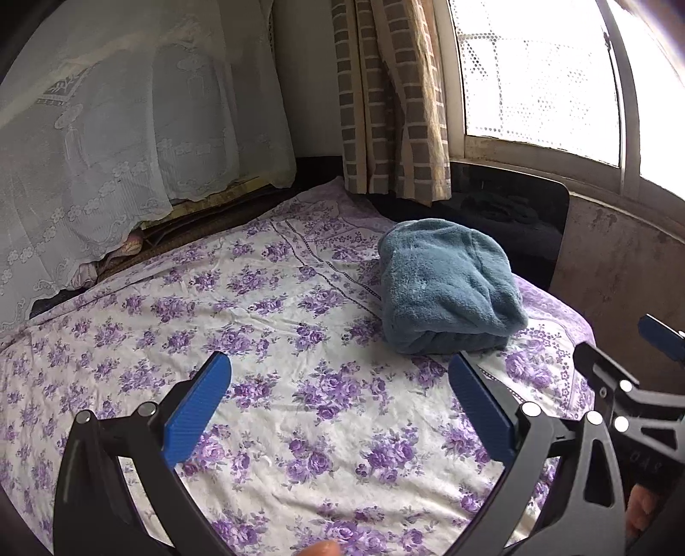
i need the depth for the spot at (255,198)
=> 80.1 cm.
How far does the camera sit from the spot at (506,319)?
=> 25.4 cm.
Which is the more faraway one, the spot at (287,157) or the spot at (203,471)?
=> The spot at (287,157).
Tell me the distance between the spot at (419,367) and the spot at (506,319).
=> 11.5 cm.
What depth does the camera see the spot at (419,367) at?
=> 28.3 cm.
I need to know which of the spot at (442,371) and the spot at (157,199) is farther from the camera.
=> The spot at (157,199).
Determine the distance from the spot at (255,198) to the spot at (157,199).
=> 33.0 cm.
